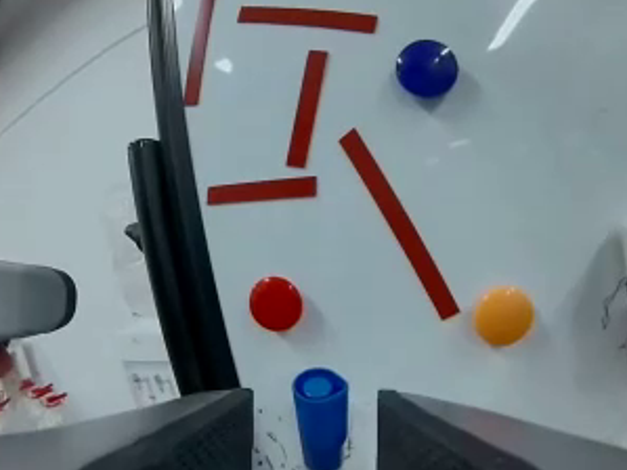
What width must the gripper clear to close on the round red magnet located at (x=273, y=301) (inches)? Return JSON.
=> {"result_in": 1.1}
